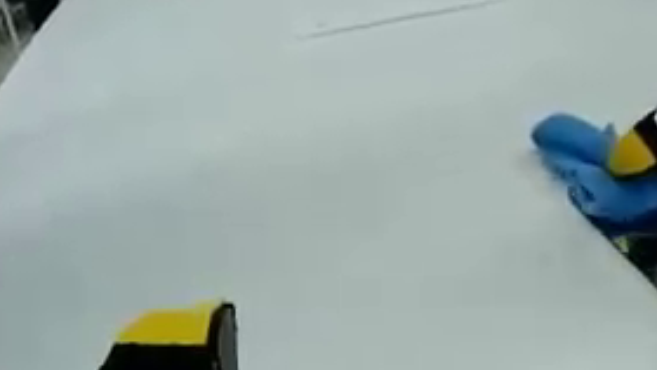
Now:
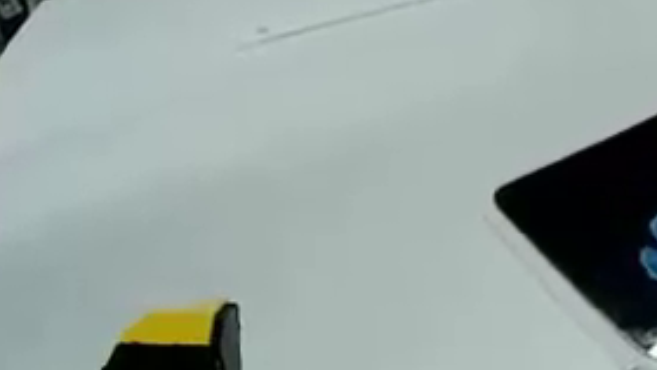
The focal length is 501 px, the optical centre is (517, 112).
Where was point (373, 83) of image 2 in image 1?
[426, 82]
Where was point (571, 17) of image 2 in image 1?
[616, 30]
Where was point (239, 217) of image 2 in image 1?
[293, 206]
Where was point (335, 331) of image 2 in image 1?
[396, 320]
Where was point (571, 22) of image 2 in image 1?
[617, 35]
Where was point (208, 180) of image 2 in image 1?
[260, 167]
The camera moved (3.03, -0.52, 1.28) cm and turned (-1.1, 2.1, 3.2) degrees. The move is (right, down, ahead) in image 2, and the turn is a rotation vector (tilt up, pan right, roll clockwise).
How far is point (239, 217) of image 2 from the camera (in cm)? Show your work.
Same point in image 1: (293, 206)
Lens distortion: too large to triangulate
Estimated depth ≈ 31.4 cm
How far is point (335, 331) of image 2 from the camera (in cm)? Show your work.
Same point in image 1: (396, 320)
Lens distortion: too large to triangulate
Estimated depth ≈ 24.8 cm
